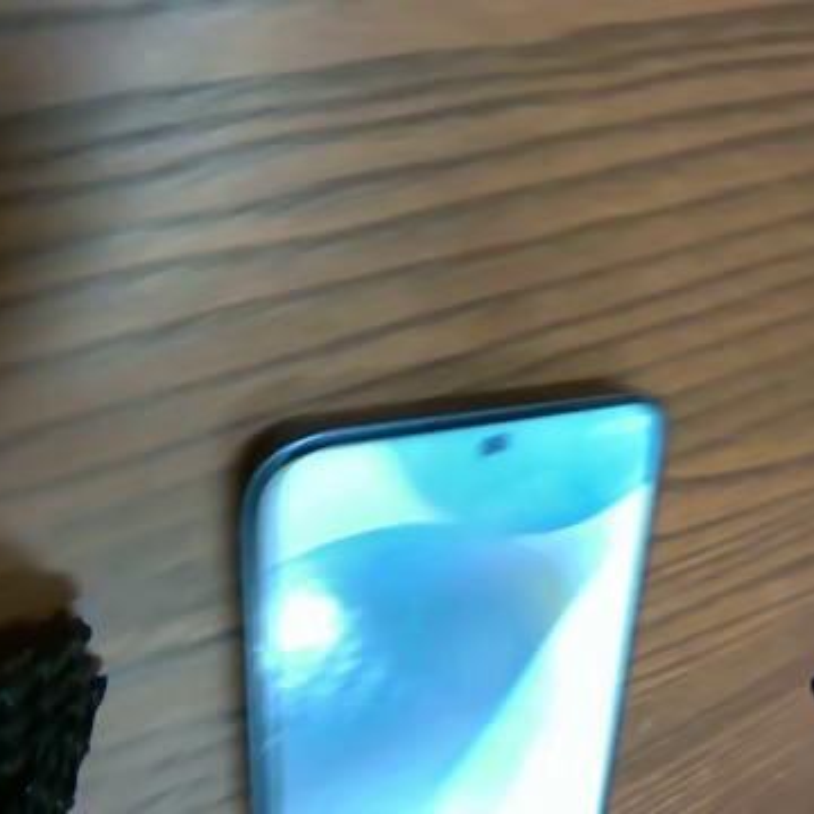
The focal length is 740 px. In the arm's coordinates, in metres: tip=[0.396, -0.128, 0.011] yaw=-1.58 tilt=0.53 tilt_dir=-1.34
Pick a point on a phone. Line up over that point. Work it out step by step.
Phone: pixel (446, 530)
Spot straight below the gripper: (369, 597)
Offset right in the picture ≈ 0.013 m
Offset up in the picture ≈ 0.007 m
Picture right, in the arm's axes = (cos(yaw), sin(yaw)) = (cos(-1.58), sin(-1.58)) = (-0.009, -1.000)
Picture up, in the arm's axes = (-sin(yaw), cos(yaw)) = (1.000, -0.009)
Move = offset right × picture right + offset up × picture up = 0.013 × (-0.009, -1.000) + 0.007 × (1.000, -0.009) = (0.007, -0.013) m
Target = tip + move = (0.396, -0.128) + (0.007, -0.013) = (0.403, -0.141) m
Length of the move = √(0.007² + (-0.013)²) = 0.015 m
Lined up before the move (within 0.02 m)? 0.015 < 0.02, so yes
